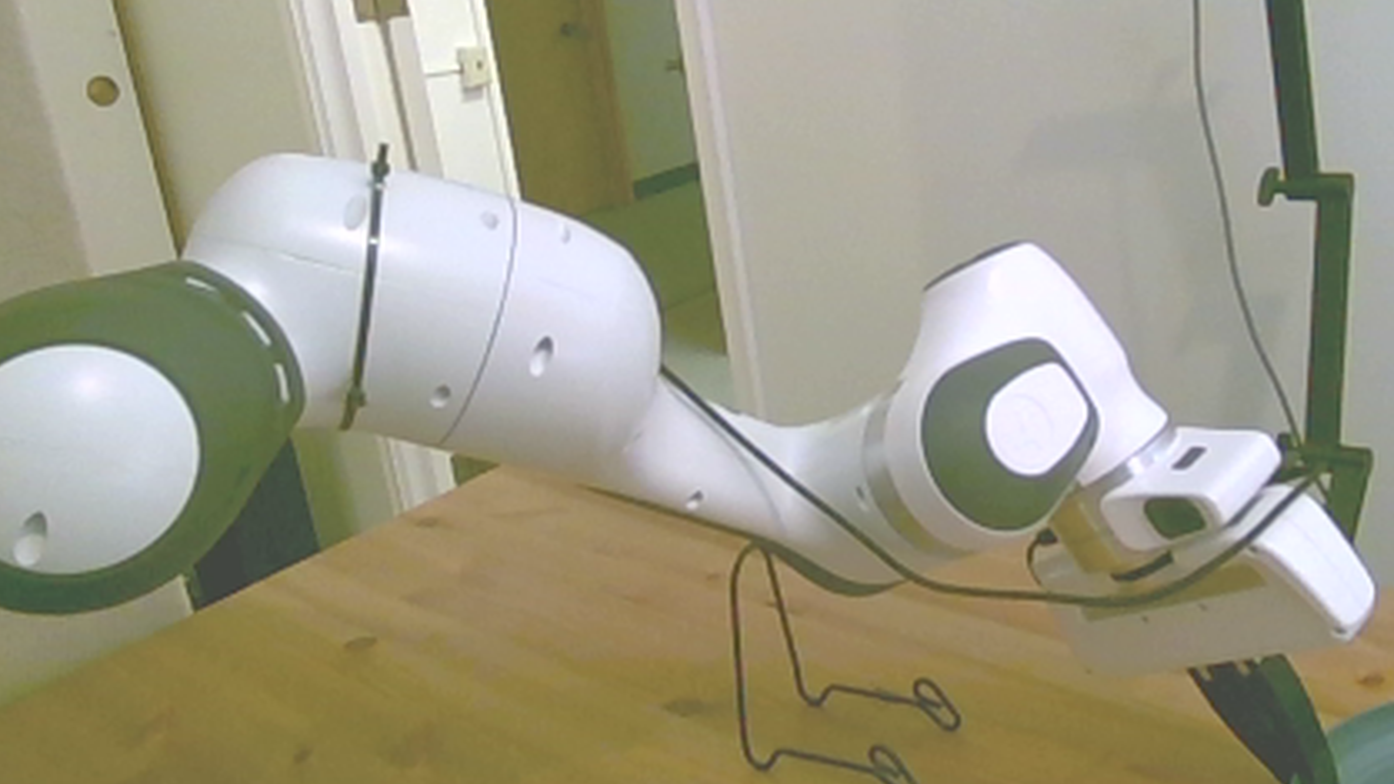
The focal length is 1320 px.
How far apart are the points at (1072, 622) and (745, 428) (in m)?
0.24
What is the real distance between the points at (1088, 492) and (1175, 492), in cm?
4.7
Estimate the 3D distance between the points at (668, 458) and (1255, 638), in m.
0.31
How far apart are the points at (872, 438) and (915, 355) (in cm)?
5.0
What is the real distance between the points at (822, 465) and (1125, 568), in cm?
17.3
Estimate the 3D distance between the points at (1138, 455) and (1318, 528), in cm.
9.1
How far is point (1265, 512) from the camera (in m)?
0.65
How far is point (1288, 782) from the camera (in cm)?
71.3
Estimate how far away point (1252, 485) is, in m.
0.64
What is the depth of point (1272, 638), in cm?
66.4
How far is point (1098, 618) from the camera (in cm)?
75.6
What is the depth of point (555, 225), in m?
0.53
